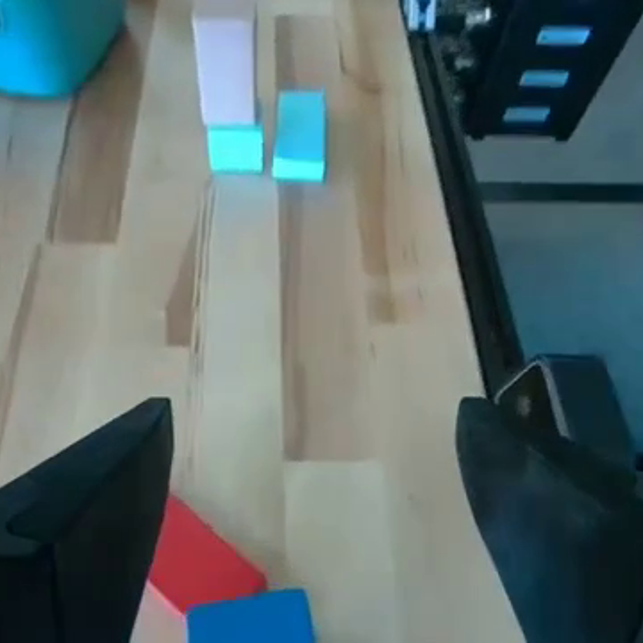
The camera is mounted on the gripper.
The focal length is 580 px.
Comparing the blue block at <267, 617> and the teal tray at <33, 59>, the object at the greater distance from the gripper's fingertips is the teal tray.
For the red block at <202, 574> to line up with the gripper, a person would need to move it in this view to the right.
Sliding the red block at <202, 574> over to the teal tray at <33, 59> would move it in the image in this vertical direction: up.
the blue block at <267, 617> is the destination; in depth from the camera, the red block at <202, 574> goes closer
